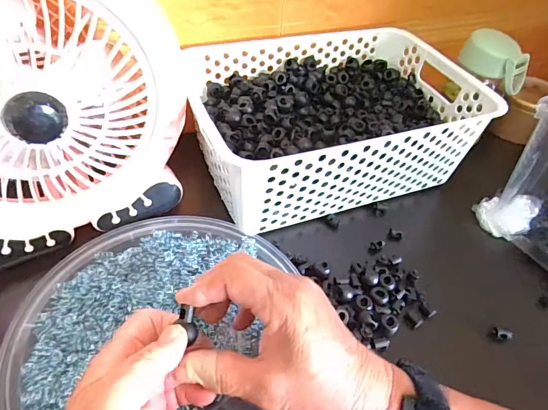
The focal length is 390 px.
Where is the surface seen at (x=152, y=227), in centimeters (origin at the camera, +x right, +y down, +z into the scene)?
(-11.9, 2.2, 38.5)

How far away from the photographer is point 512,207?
43.1 cm

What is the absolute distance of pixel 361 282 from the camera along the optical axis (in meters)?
0.366

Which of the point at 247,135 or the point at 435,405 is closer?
the point at 435,405

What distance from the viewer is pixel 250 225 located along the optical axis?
38.4 centimetres

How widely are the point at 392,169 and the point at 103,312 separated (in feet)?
0.982

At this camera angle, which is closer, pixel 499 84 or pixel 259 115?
pixel 259 115

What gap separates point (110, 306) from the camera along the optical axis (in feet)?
1.065

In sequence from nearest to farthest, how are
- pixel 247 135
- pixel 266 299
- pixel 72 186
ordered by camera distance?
1. pixel 266 299
2. pixel 72 186
3. pixel 247 135

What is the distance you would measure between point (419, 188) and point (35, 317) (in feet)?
1.327

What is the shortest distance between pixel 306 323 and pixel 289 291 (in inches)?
0.79

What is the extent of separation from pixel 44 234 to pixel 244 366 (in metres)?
0.237

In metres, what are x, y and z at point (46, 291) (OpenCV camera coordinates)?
(-0.191, 0.073, 0.328)

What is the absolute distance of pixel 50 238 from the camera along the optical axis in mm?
355

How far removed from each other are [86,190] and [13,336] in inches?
5.24

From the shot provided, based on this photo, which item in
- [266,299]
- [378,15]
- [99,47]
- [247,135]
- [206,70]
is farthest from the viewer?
[378,15]

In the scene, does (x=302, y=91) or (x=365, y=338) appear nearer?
(x=365, y=338)

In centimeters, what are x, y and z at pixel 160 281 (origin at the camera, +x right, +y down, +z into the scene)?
(-10.0, 6.7, 34.3)

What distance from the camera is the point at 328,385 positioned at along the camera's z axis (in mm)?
213

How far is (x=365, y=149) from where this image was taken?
0.353 meters

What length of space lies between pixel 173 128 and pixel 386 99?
11.12 inches

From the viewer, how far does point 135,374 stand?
203 millimetres

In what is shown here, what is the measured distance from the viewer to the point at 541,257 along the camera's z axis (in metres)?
0.400
